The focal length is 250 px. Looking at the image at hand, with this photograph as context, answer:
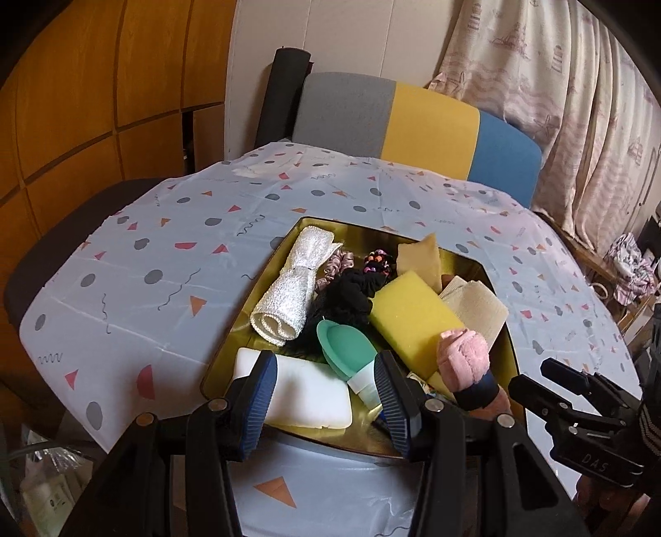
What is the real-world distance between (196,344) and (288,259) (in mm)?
147

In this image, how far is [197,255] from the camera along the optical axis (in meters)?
0.34

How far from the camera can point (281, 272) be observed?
11.43 inches

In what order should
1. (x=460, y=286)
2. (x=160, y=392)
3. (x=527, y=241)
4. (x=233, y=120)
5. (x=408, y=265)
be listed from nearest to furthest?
(x=160, y=392) → (x=460, y=286) → (x=408, y=265) → (x=527, y=241) → (x=233, y=120)

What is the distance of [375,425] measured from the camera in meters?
0.20

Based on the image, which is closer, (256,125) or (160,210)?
(160,210)

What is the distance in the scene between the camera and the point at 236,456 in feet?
0.21

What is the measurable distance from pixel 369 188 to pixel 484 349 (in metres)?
0.50

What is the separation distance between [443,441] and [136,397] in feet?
0.84

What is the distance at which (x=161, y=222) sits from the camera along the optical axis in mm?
393

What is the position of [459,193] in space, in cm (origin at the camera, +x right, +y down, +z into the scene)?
(47.6, -33.7, 76.3)

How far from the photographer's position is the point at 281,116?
0.95 m

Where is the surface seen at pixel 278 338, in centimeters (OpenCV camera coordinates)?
(-4.6, 5.0, 24.8)

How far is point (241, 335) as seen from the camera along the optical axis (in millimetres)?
222

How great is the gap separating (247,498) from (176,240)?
0.38m

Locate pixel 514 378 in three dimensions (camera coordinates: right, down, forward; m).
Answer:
(0.136, 0.064, 0.136)

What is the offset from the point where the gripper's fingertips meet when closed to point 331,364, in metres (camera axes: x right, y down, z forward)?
(0.006, 0.025, 0.062)

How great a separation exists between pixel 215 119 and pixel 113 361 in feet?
4.41

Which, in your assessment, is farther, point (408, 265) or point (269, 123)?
point (269, 123)

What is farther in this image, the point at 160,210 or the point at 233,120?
the point at 233,120

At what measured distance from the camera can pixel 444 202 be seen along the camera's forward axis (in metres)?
0.65

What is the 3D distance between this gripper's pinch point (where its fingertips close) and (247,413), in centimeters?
6.2

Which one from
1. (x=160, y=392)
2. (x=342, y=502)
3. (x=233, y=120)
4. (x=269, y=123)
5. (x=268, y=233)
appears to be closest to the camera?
(x=342, y=502)

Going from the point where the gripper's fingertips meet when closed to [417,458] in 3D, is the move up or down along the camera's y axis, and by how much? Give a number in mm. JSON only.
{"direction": "down", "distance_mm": 20}

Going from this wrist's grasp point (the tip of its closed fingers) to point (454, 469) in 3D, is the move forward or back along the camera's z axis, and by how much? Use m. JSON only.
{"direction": "back", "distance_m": 0.084}

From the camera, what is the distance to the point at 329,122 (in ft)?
2.89

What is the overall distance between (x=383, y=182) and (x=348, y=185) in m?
0.11
